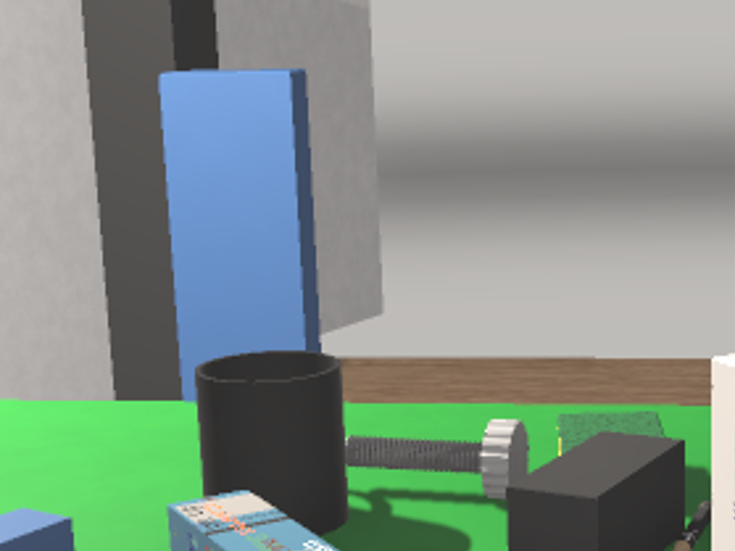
<question>From where this photo was taken, how far away is point <391, 417>?</question>
<answer>Somewhere near 116.0 cm.</answer>
<question>Please report the distance between the lens and point <209, 380>.</question>
<answer>Estimated at 89.6 cm.</answer>
<question>How much is the distance from point <291, 436> to point <188, 164>?</question>
<answer>It's about 184.2 cm.</answer>
<question>Relative to the camera, is point <188, 164> farther off than point <596, 423>? Answer yes or no.</question>
<answer>yes</answer>
<question>How far is point <299, 396> located from point <391, 417>?</question>
<answer>Just about 28.0 cm.</answer>
<question>Tell me the distance from the viewpoint to point <299, 396>.</question>
<answer>Approximately 88.8 cm.</answer>
<question>Tell me the distance from the viewpoint to point <241, 444>.</question>
<answer>It's about 89.1 cm away.</answer>
<question>Now find how far point <241, 444> is from point <596, 423>.</question>
<answer>It comes to 23.2 cm.</answer>
